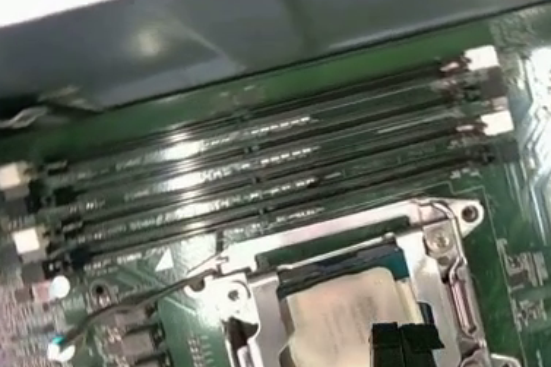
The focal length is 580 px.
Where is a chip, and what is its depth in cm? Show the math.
Position in the image: (332, 319)
Edges: (290, 354), (405, 296)
Apparent size = sqrt((405 - 290)^2 + (354 - 296)^2) = 129 px
Actual size ≈ 4.1 cm
Depth = focal length * actual size / apparent size = 580 * 4.1 / 129 = 18.4 cm
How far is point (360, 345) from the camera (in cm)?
18.7
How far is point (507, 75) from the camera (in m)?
0.20
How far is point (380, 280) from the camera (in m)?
0.19
